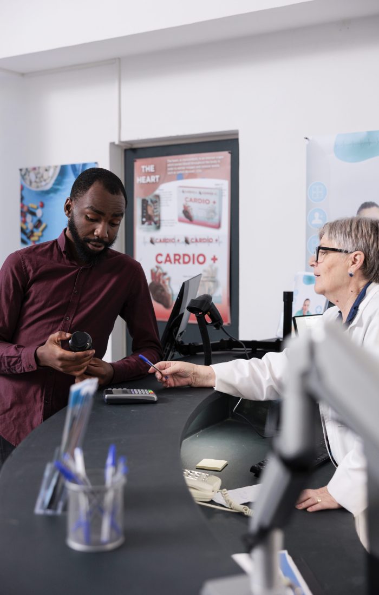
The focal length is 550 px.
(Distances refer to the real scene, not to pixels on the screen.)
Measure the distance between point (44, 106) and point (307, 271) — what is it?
8.88ft

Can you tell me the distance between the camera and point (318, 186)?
3688mm

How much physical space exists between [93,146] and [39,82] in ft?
2.60

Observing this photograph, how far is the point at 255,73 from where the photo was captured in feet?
12.6

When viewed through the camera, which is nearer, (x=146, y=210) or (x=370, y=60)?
(x=370, y=60)

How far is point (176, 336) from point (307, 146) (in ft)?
6.47

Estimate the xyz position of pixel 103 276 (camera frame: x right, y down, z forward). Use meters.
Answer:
(-0.33, -0.08, 2.09)

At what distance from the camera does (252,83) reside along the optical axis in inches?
152

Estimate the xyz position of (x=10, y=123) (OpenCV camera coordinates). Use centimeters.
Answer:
(-157, -153, 483)

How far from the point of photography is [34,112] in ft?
15.6

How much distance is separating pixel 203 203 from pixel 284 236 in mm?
740

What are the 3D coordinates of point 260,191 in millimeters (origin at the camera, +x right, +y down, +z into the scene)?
(504, -754, 3906)

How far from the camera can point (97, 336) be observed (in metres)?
2.06

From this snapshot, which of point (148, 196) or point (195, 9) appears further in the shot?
point (148, 196)

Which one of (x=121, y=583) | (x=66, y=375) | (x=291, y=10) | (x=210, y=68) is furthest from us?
(x=210, y=68)

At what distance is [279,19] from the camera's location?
11.6 ft

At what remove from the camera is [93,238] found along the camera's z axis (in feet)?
6.53

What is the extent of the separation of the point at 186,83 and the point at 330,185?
135cm

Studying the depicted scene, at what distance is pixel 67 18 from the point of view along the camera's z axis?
402 cm

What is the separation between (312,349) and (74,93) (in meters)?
4.45

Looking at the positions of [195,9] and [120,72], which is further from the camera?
[120,72]

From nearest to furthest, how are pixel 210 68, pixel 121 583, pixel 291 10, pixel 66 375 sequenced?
pixel 121 583 → pixel 66 375 → pixel 291 10 → pixel 210 68

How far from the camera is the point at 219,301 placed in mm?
4234
